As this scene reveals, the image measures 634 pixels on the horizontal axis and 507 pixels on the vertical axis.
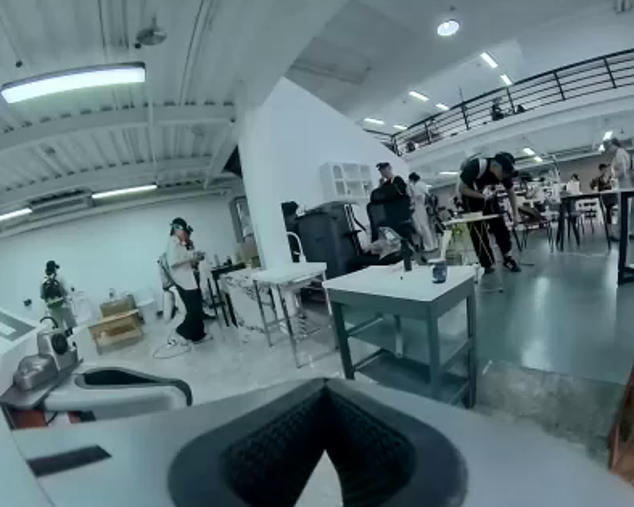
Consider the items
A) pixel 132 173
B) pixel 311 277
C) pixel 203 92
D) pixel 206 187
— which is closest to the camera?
pixel 311 277

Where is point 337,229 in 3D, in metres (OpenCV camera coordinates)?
(0.202, -0.247, 2.455)

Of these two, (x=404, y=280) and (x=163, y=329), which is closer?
(x=404, y=280)

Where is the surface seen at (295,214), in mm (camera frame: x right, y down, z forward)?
(-241, -426, 2664)

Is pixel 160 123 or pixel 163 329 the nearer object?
pixel 160 123

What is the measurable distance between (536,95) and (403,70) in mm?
3777

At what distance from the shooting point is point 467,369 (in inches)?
43.35

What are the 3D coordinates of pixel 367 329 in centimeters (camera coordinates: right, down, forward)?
(30.9, 46.6, 143.1)

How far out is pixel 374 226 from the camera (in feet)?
8.625

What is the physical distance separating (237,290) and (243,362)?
0.773 m

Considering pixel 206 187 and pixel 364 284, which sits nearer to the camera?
pixel 364 284

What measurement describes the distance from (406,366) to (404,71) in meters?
7.967

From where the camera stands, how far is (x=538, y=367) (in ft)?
2.717

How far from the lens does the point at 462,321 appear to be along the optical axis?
4.888ft

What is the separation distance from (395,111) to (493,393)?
9.624 meters

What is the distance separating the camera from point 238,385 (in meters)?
1.795

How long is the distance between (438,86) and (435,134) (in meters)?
1.674

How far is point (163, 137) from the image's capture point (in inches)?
120.46

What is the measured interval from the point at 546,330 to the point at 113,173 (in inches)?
220.90

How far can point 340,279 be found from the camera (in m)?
1.423

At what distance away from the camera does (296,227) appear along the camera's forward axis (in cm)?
272.3

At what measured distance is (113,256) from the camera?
13.895 ft

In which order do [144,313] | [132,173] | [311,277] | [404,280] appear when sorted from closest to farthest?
[404,280] → [311,277] → [132,173] → [144,313]
